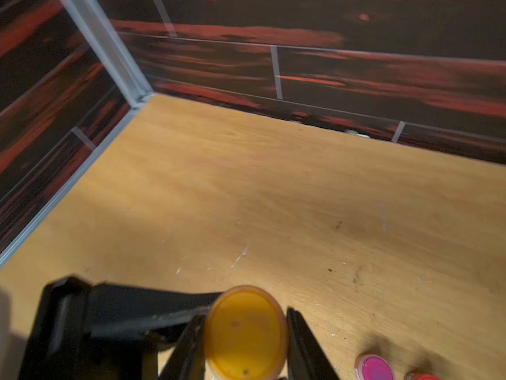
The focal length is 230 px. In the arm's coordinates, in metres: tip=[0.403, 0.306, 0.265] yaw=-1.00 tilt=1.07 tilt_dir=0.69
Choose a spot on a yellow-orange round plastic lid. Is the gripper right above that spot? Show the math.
Yellow-orange round plastic lid: at (244, 341)
Where the gripper would land: (239, 325)
Gap right in the image ≈ 0.003 m
Gap up in the image ≈ -0.006 m
Image right, in the arm's axes = (cos(yaw), sin(yaw)) = (cos(-1.00), sin(-1.00)) = (0.540, -0.841)
Image up, in the arm's axes = (-sin(yaw), cos(yaw)) = (0.841, 0.540)
Move = gap right · image right + gap up · image up = 0.003 · (0.540, -0.841) + (-0.006) · (0.841, 0.540) = (-0.003, -0.006) m
Goal = tip + move = (0.403, 0.306) + (-0.003, -0.006) = (0.400, 0.300) m
Length of the move = √((-0.003)² + (-0.006)²) = 0.007 m
Lined up (within 0.02 m)? 0.007 < 0.02, so yes
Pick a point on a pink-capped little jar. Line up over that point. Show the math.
Pink-capped little jar: at (374, 373)
Where the gripper would land: (239, 325)
Gap right in the image ≈ 0.099 m
Gap up in the image ≈ -0.020 m
Image right, in the arm's axes = (cos(yaw), sin(yaw)) = (cos(-1.00), sin(-1.00)) = (0.540, -0.841)
Image up, in the arm's axes = (-sin(yaw), cos(yaw)) = (0.841, 0.540)
Move = gap right · image right + gap up · image up = 0.099 · (0.540, -0.841) + (-0.020) · (0.841, 0.540) = (0.037, -0.094) m
Goal = tip + move = (0.403, 0.306) + (0.037, -0.094) = (0.440, 0.212) m
Length of the move = √(0.037² + (-0.094)²) = 0.101 m
Lined up already (within 0.02 m)? 0.101 ≥ 0.02, so no
